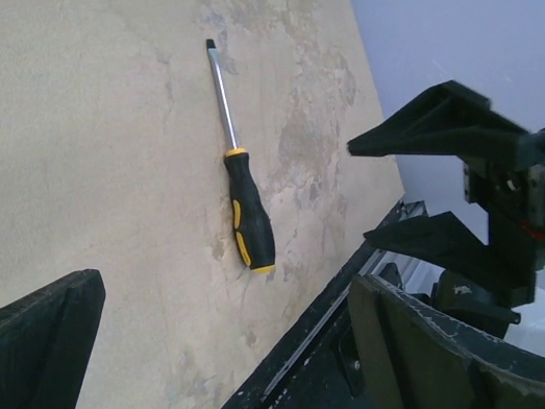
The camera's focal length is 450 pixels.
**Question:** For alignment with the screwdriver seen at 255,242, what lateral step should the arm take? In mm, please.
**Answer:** Right: 14 millimetres.

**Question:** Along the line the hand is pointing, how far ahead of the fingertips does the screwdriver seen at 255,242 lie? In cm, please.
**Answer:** 13.8 centimetres.

